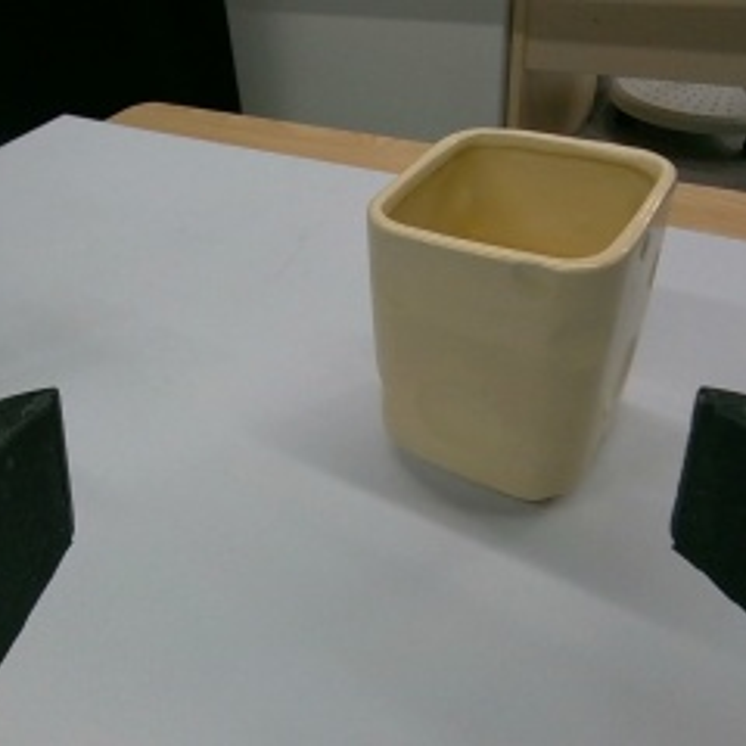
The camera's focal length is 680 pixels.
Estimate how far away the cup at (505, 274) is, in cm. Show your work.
Actual size ≈ 12.6 cm
Edges: (463, 473), (535, 135)
Size in pixels = √((535 - 463)² + (473 - 135)²) = 346 px
Depth = focal length × actual size / size in pixels = 680 × 12.6 / 346 = 24.8 cm
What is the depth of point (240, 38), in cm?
168.2
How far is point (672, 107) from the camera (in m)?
1.645
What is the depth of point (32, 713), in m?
0.216
